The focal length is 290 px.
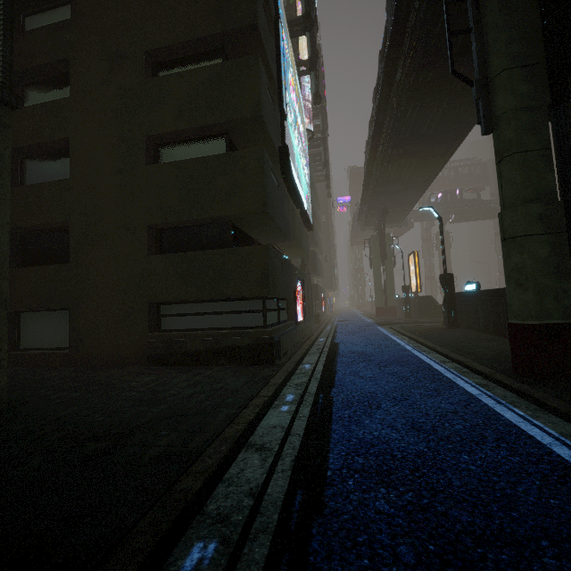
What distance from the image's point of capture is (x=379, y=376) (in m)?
6.50

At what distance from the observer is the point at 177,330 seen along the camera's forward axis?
9250 millimetres

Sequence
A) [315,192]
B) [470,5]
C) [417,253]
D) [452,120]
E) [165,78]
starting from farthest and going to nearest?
[315,192] → [417,253] → [452,120] → [165,78] → [470,5]

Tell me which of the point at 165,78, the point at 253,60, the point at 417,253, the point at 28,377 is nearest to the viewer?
the point at 28,377

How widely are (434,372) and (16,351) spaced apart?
45.9 feet

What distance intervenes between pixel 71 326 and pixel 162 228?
4452 millimetres

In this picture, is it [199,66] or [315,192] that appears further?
[315,192]

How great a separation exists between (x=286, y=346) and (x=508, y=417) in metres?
6.72

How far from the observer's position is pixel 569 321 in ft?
18.2

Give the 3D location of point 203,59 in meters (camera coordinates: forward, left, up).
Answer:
(9.79, 2.80, 7.75)

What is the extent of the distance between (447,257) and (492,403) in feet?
197

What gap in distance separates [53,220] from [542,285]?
556 inches

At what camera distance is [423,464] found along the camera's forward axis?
2.97 m

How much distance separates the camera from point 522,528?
6.88 ft

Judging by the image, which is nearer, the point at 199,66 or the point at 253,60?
the point at 253,60

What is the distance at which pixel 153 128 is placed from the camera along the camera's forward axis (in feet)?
30.9

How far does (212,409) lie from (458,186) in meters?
84.0

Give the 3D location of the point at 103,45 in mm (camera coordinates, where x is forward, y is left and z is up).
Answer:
(10039, 6416, 8455)

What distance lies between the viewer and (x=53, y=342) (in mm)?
10422

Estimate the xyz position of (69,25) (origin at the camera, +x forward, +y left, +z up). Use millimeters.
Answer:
(10391, 7874, 9465)

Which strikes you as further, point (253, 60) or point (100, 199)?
point (100, 199)

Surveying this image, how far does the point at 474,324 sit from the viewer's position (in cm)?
1377

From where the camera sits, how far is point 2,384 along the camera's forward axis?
5.44 metres
